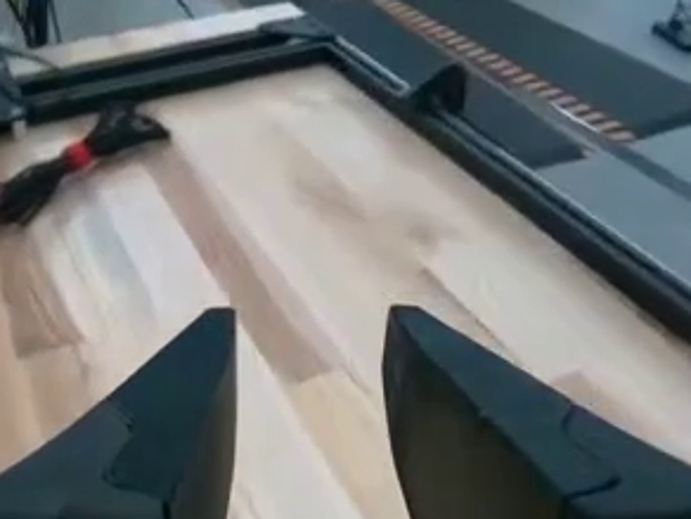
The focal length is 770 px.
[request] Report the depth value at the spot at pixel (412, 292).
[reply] about 510 mm
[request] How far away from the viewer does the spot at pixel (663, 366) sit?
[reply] about 469 mm
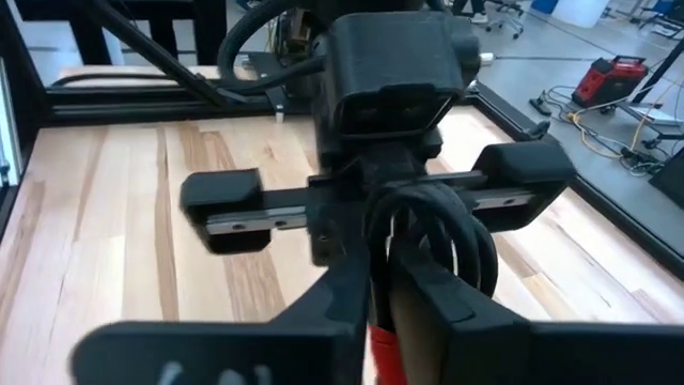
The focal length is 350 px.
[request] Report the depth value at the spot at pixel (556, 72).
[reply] about 3871 mm
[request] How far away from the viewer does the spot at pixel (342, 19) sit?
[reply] about 133 mm
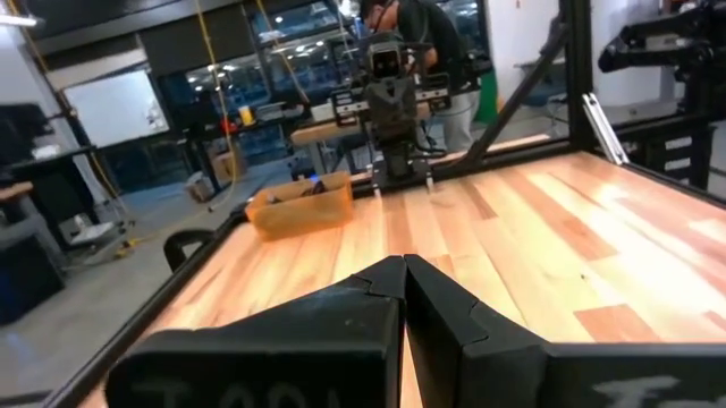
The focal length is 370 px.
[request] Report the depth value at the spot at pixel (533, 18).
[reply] about 3782 mm
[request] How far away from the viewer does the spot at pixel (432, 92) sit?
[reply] about 571 mm
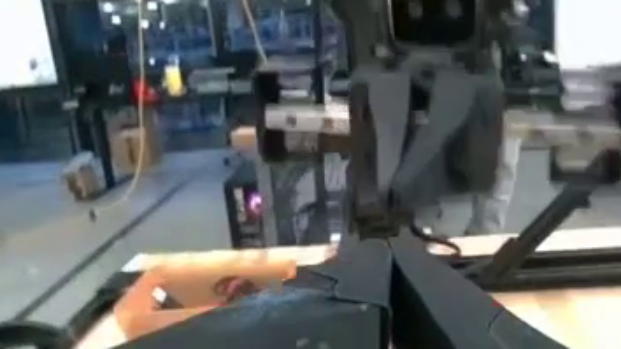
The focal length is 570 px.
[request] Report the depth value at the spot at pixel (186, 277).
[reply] about 711 mm
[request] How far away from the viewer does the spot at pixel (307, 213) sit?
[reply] about 2827 mm
